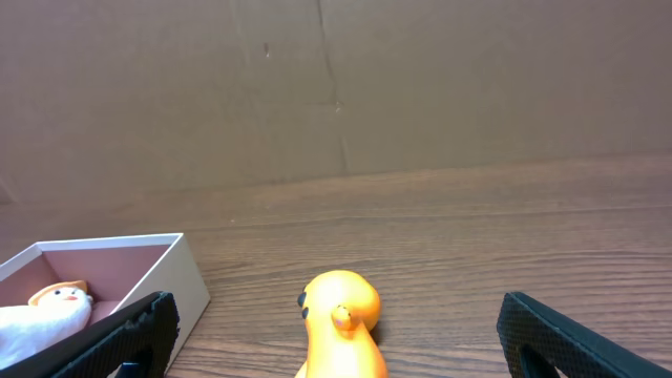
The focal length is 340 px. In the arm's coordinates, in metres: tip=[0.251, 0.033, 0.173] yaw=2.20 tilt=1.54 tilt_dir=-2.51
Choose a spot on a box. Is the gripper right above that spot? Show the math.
Box: at (129, 267)
Where the gripper would land: below the picture
Gap right in the picture ≈ -0.261 m
Gap up in the picture ≈ 0.237 m
Picture right, in the arm's axes = (cos(yaw), sin(yaw)) = (cos(2.20), sin(2.20)) = (-0.589, 0.808)
Picture up, in the arm's axes = (-sin(yaw), cos(yaw)) = (-0.808, -0.589)
Move = gap right · picture right + gap up · picture up = -0.261 · (-0.589, 0.808) + 0.237 · (-0.808, -0.589) = (-0.038, -0.350) m
Target = tip + move = (0.251, 0.033) + (-0.038, -0.350) = (0.213, -0.317) m
Distance to move = √((-0.038)² + (-0.350)²) = 0.352 m
Lined up (within 0.02 m)? 0.352 ≥ 0.02, so no
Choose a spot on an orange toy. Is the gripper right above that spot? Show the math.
Orange toy: at (339, 299)
Where the gripper would land: below the picture
Gap right in the picture ≈ -0.016 m
Gap up in the picture ≈ 0.139 m
Picture right, in the arm's axes = (cos(yaw), sin(yaw)) = (cos(2.20), sin(2.20)) = (-0.589, 0.808)
Picture up, in the arm's axes = (-sin(yaw), cos(yaw)) = (-0.808, -0.589)
Move = gap right · picture right + gap up · picture up = -0.016 · (-0.589, 0.808) + 0.139 · (-0.808, -0.589) = (-0.103, -0.095) m
Target = tip + move = (0.251, 0.033) + (-0.103, -0.095) = (0.148, -0.062) m
Distance to move = √((-0.103)² + (-0.095)²) = 0.140 m
Lined up (within 0.02 m)? 0.140 ≥ 0.02, so no
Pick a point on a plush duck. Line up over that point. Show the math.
Plush duck: at (38, 323)
Where the gripper would land: below the picture
Gap right in the picture ≈ -0.304 m
Gap up in the picture ≈ 0.157 m
Picture right, in the arm's axes = (cos(yaw), sin(yaw)) = (cos(2.20), sin(2.20)) = (-0.589, 0.808)
Picture up, in the arm's axes = (-sin(yaw), cos(yaw)) = (-0.808, -0.589)
Move = gap right · picture right + gap up · picture up = -0.304 · (-0.589, 0.808) + 0.157 · (-0.808, -0.589) = (0.052, -0.338) m
Target = tip + move = (0.251, 0.033) + (0.052, -0.338) = (0.303, -0.305) m
Distance to move = √(0.052² + (-0.338)²) = 0.342 m
Already lined up (within 0.02 m)? 0.342 ≥ 0.02, so no
